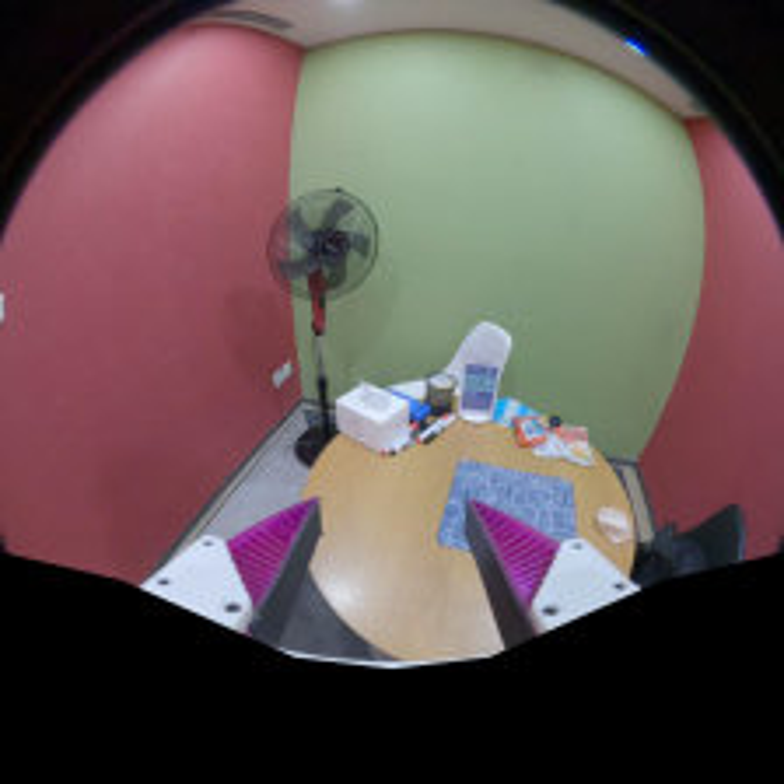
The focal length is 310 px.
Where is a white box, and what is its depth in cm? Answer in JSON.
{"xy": [376, 421], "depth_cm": 68.9}
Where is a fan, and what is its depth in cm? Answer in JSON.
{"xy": [323, 246], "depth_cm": 100.0}
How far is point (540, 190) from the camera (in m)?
1.06
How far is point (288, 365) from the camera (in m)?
1.82
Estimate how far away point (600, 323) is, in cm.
128.7
